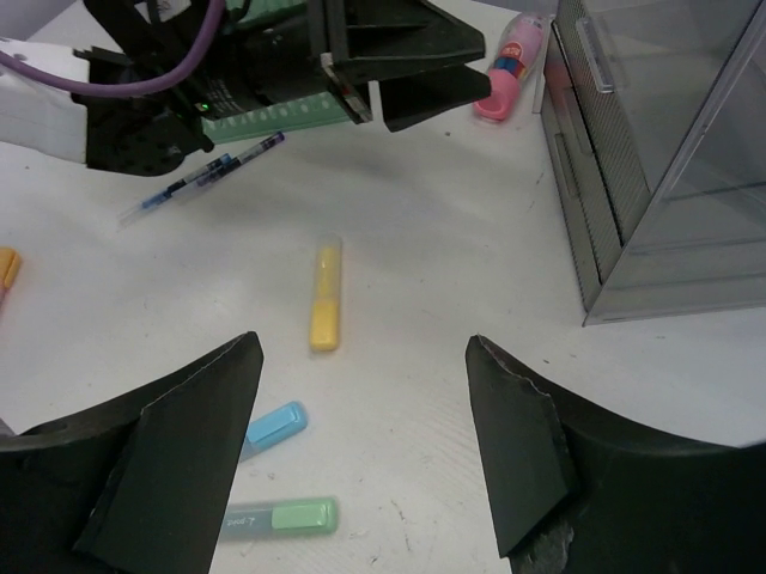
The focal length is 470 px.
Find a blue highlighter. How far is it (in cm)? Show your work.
Pixel: (283, 423)
Endpoints: (263, 418), (277, 444)
Apparent size = sqrt((277 - 263)^2 + (444 - 418)^2) = 30 px
Real size ≈ 2.3 cm
Depth = focal length * real size / apparent size = 470 * 2.3 / 30 = 36.0 cm
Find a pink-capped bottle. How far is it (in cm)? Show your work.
Pixel: (522, 38)
Endpoints: (496, 60), (528, 73)
Apparent size = sqrt((528 - 496)^2 + (73 - 60)^2) = 35 px
Real size ≈ 3.7 cm
Depth = focal length * real size / apparent size = 470 * 3.7 / 35 = 49.7 cm
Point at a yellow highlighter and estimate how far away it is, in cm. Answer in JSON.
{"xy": [326, 311], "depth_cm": 40.6}
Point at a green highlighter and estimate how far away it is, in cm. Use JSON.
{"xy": [306, 517], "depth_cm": 33.2}
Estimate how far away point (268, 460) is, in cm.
36.9
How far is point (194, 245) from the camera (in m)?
0.48
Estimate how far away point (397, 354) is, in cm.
39.4
